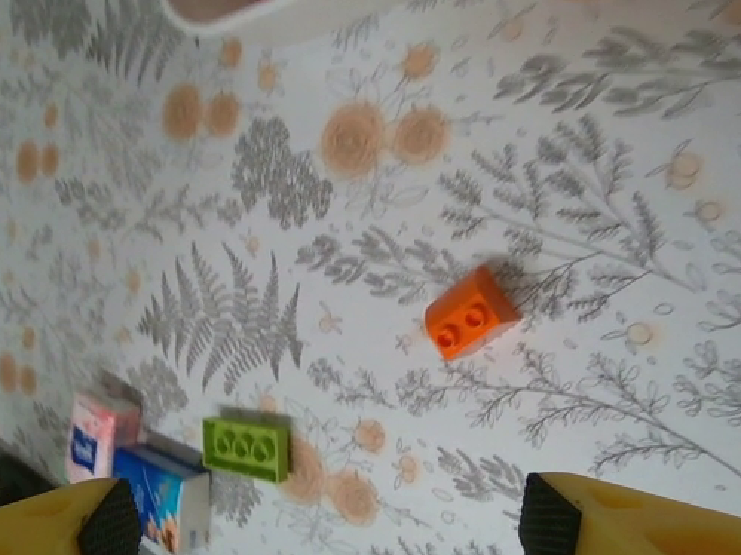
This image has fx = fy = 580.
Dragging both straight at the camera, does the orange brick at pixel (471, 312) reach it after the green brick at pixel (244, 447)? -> No.
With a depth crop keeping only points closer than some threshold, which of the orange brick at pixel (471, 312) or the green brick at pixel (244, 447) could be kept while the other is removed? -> The orange brick.
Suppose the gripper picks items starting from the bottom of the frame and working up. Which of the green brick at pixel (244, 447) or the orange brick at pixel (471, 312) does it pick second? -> The orange brick.
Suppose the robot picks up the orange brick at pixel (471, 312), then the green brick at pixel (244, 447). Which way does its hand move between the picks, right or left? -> Left.
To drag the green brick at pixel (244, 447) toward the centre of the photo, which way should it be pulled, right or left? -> Right.
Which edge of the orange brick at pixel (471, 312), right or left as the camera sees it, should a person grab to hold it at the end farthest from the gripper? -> Right.
